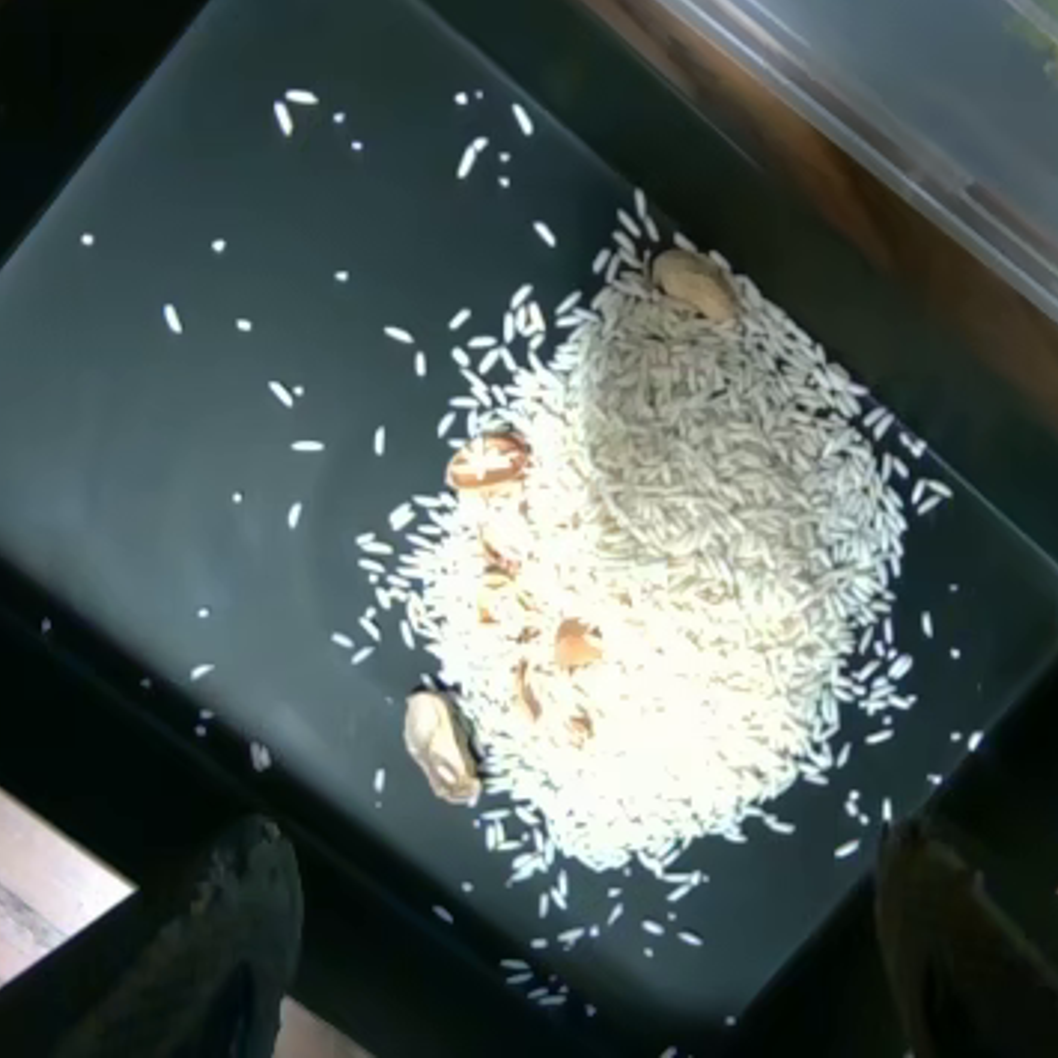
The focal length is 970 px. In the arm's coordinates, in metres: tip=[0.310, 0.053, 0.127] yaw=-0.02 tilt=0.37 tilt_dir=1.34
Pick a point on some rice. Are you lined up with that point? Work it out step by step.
Rice: pixel (660, 567)
Where the gripper would land: (531, 616)
Gap right in the picture ≈ 0.030 m
Gap up in the picture ≈ 0.012 m
Picture right, in the arm's axes = (cos(yaw), sin(yaw)) = (cos(-0.02), sin(-0.02)) = (1.000, -0.020)
Picture up, in the arm's axes = (-sin(yaw), cos(yaw)) = (0.020, 1.000)
Move = gap right * picture right + gap up * picture up = 0.030 * (1.000, -0.020) + 0.012 * (0.020, 1.000) = (0.030, 0.011) m
Target = tip + move = (0.310, 0.053) + (0.030, 0.011) = (0.340, 0.064) m
Length of the move = sqrt(0.030^2 + 0.011^2) = 0.032 m
Lined up (within 0.02 m)? 0.032 >= 0.02, so no
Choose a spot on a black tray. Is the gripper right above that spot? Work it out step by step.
Black tray: pixel (37, 227)
Where the gripper would land: (531, 616)
Gap right in the picture ≈ -0.110 m
Gap up in the picture ≈ 0.087 m
Picture right, in the arm's axes = (cos(yaw), sin(yaw)) = (cos(-0.02), sin(-0.02)) = (1.000, -0.020)
Picture up, in the arm's axes = (-sin(yaw), cos(yaw)) = (0.020, 1.000)
Move = gap right * picture right + gap up * picture up = -0.110 * (1.000, -0.020) + 0.087 * (0.020, 1.000) = (-0.108, 0.089) m
Target = tip + move = (0.310, 0.053) + (-0.108, 0.089) = (0.202, 0.142) m
Length of the move = sqrt((-0.108)^2 + 0.089^2) = 0.140 m
Lined up (within 0.02 m)? 0.140 >= 0.02, so no
